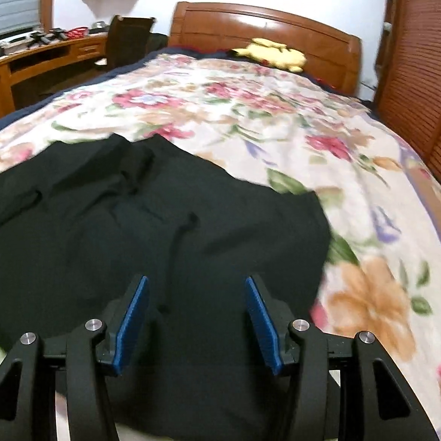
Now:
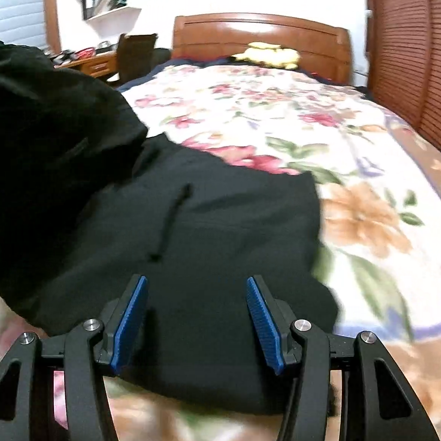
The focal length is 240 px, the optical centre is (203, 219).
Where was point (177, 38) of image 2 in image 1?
[176, 25]
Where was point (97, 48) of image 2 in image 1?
[90, 29]
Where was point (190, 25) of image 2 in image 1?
[191, 13]
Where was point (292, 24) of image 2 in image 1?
[301, 24]
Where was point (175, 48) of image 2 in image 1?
[172, 35]
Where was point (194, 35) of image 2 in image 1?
[195, 24]
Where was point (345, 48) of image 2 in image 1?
[355, 57]
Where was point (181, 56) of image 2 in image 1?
[178, 45]
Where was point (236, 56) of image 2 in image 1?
[238, 51]
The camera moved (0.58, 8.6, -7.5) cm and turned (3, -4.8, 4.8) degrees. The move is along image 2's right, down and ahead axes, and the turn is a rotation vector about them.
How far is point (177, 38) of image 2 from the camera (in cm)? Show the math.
Match in image 1: (176, 25)
Lens distortion: too large to triangulate
Depth by eye ≈ 140.4 cm
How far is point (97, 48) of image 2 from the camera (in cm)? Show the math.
Match in image 1: (90, 29)
Lens distortion: too large to triangulate
Depth by eye ≈ 149.9 cm
